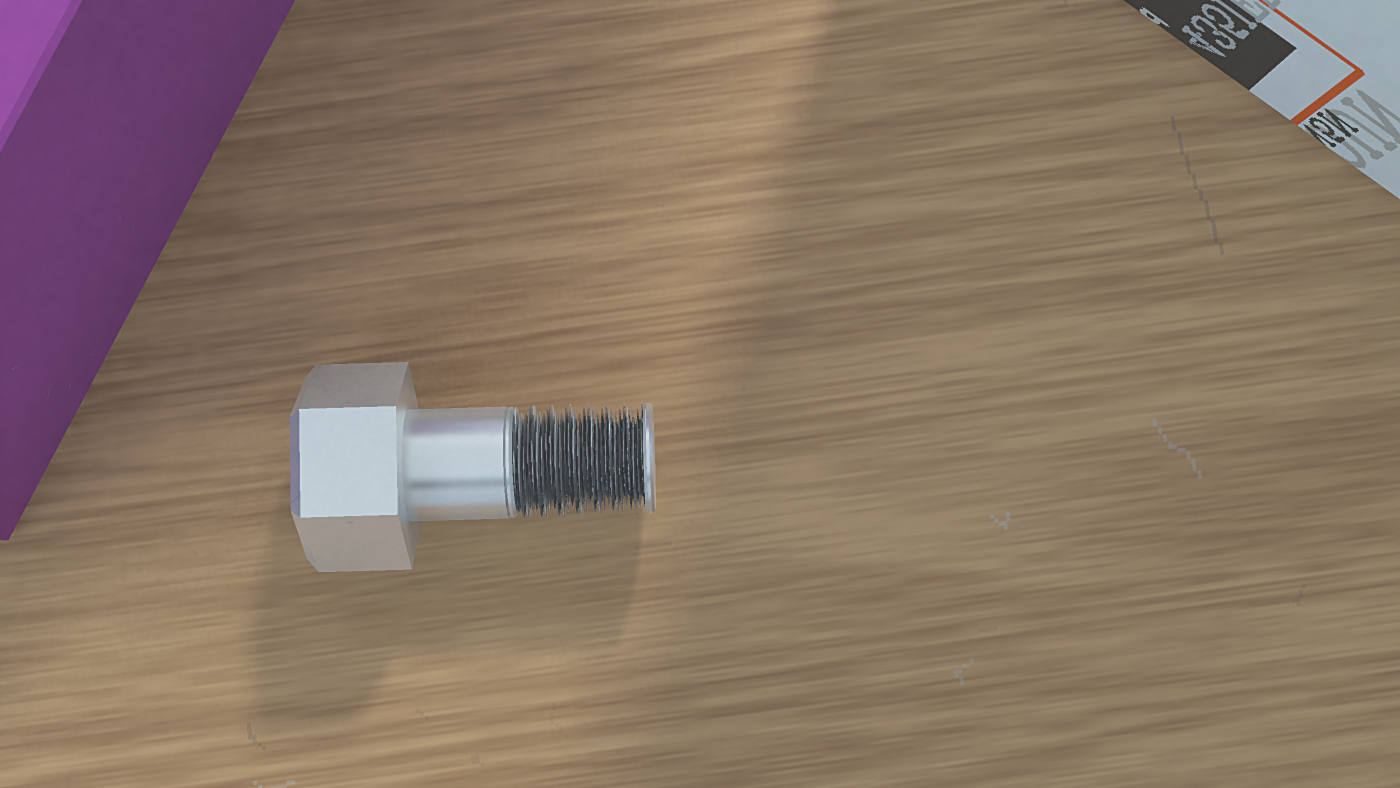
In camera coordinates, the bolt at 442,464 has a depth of 27.7 centimeters.
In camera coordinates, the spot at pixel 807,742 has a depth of 29.3 centimeters.
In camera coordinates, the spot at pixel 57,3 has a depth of 23.0 centimeters.
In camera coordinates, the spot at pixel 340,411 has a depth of 27.2 centimeters.
